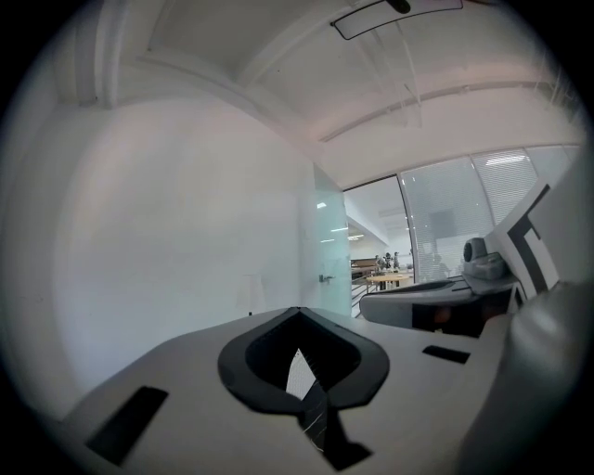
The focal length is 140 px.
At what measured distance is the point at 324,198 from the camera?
1.74 meters

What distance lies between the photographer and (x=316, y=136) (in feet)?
7.69

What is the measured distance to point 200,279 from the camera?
2.275 feet

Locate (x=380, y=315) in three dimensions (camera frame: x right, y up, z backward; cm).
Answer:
(7.7, -7.1, -10.8)

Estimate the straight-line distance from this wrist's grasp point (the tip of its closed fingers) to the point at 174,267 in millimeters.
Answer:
833

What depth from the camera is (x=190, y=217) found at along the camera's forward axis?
70.4 cm

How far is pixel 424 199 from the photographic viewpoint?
4.738ft

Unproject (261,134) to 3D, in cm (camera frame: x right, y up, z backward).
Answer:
(-35.1, 103.6, -118.8)

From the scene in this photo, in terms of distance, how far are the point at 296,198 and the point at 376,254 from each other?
3.32 meters

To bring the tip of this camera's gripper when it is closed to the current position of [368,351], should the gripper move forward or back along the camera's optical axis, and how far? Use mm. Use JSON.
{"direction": "back", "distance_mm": 63}

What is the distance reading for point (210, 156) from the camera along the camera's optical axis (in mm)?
812

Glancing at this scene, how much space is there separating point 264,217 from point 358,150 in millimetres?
2152

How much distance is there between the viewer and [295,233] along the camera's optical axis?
1.35 meters

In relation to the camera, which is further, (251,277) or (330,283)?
(330,283)

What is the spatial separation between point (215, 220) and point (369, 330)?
0.95 metres

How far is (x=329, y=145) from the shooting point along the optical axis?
2.48 m

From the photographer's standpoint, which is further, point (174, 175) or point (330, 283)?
point (330, 283)

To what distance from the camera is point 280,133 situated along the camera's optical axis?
5.509ft

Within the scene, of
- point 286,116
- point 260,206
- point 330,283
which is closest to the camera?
point 260,206

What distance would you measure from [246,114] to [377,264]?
443.8 centimetres

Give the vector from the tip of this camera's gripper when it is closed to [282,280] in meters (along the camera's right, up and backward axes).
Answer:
(-0.125, -0.301, -1.038)

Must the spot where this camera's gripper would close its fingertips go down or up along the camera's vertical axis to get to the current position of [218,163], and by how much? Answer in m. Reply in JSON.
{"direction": "up", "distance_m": 0.591}

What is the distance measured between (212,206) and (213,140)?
534mm

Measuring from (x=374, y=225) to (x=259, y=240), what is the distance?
2.97 metres

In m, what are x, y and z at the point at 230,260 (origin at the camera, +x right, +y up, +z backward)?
(-0.426, -0.140, -0.852)

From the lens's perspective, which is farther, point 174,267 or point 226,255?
point 226,255

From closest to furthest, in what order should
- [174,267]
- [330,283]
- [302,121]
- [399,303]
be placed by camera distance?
[399,303] < [174,267] < [330,283] < [302,121]
